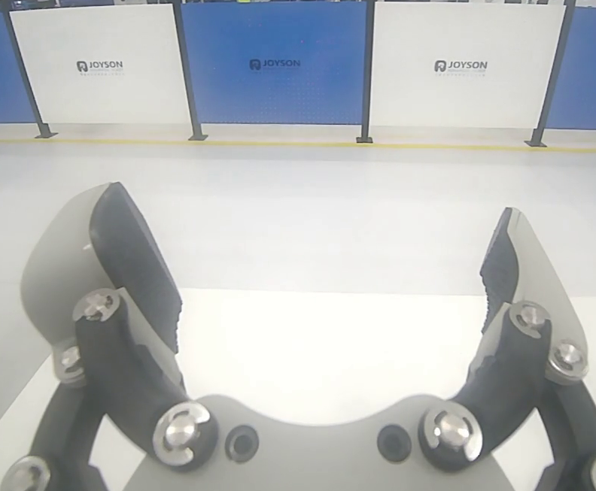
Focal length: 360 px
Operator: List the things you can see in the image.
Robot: A grey and black gripper, a white surface, a pale floor with a yellow line, and blue and white panels between dark posts.
Operator: What's the distance to the spot at pixel <523, 83> from the camera position? Report lengths in meters.
Robot: 2.58 meters
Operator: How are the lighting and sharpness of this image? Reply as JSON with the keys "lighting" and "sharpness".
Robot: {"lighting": "bright", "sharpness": "slightly soft and hazy"}
Operator: which one closer to camera, the spot at pixel <353, 413> or the tabletop at <342, 340>?
Robot: the spot at pixel <353, 413>
Operator: how far away is the spot at pixel <66, 374> from the camera in this shot
Report lengths in meters.
Robot: 0.09 meters
Operator: Tell me which of the spot at pixel <201, 214> and the spot at pixel <68, 104> is more distant from the lens.
Robot: the spot at pixel <68, 104>
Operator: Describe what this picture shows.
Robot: An open two-fingered robot gripper is held over an empty white surface, with a pale floor and a row of blue and white partition panels in the background.
